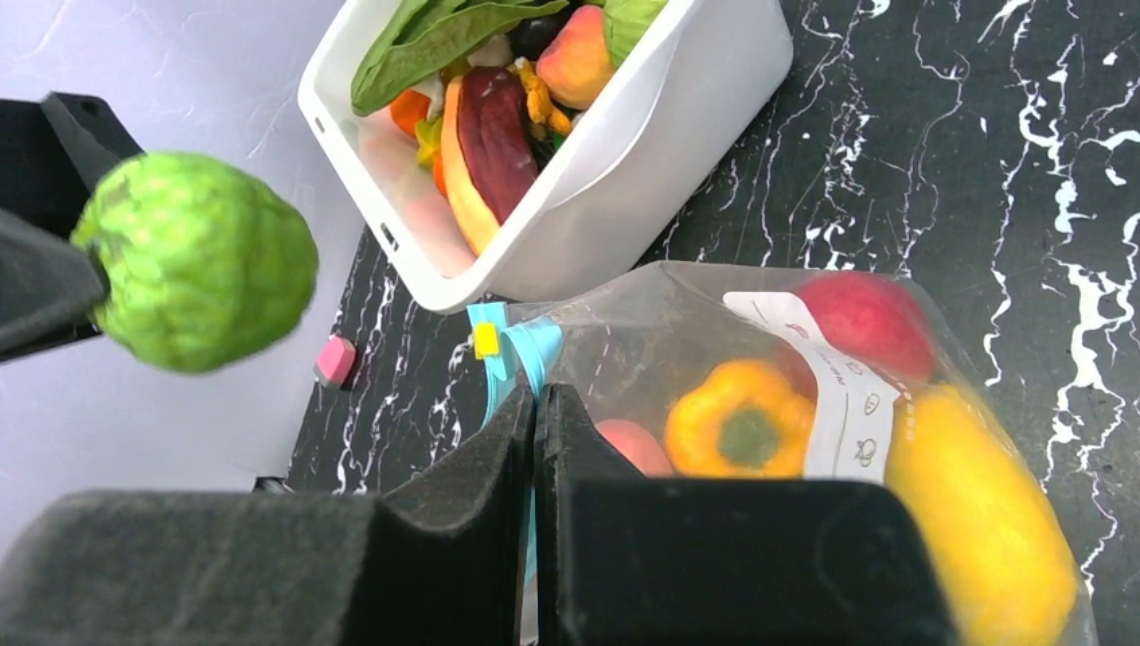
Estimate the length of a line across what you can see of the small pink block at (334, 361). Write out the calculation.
Real span ≈ 5.5 cm
Edge pixels: (324, 383), (346, 340)
Span in pixels = √((346 − 324)² + (383 − 340)²) = 48 px
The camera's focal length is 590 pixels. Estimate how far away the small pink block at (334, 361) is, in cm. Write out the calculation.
Depth = focal length × real span / span in pixels = 590 × 5.5 / 48 = 67.6 cm
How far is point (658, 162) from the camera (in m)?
0.379
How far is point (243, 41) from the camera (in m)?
0.638
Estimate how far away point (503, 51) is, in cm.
53.0
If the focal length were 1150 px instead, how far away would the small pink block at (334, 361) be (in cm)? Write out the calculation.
Depth = focal length × real span / span in pixels = 1150 × 5.5 / 48 = 131.8 cm
